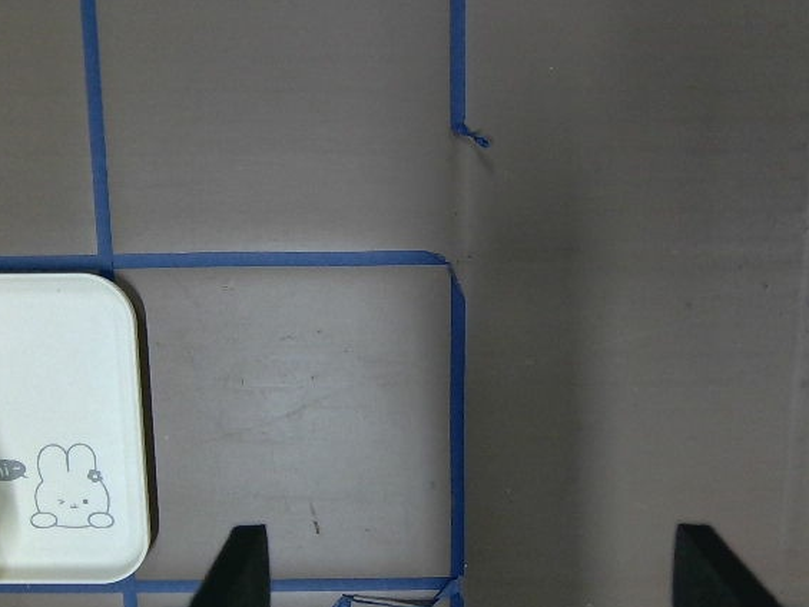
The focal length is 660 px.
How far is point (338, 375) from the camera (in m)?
0.467
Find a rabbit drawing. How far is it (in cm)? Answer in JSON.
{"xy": [72, 497], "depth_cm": 47.7}
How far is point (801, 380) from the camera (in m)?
0.469
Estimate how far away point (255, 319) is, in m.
0.461
